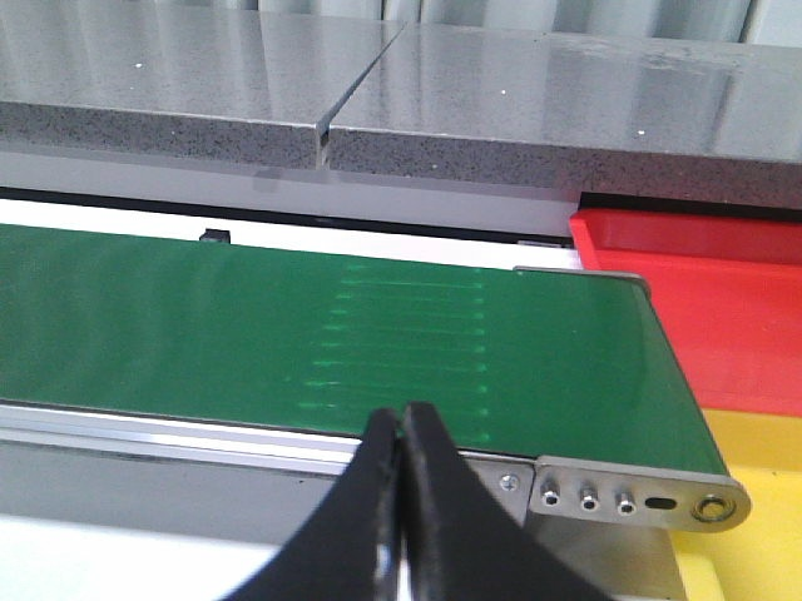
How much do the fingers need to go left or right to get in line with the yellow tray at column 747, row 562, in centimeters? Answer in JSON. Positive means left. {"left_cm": -15.5}
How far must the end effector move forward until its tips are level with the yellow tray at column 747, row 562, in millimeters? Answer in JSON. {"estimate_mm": 123}
